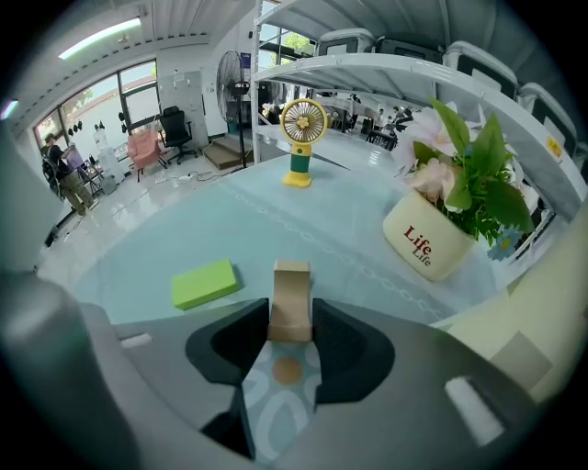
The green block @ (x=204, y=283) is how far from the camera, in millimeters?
107 millimeters
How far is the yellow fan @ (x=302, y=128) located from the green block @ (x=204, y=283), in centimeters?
25.3 centimeters
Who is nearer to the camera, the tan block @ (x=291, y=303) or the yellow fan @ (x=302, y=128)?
the tan block
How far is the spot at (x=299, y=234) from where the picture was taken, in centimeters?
17.4 centimeters
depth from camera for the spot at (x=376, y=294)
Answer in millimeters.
124 millimeters
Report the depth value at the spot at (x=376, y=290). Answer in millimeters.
126 millimeters
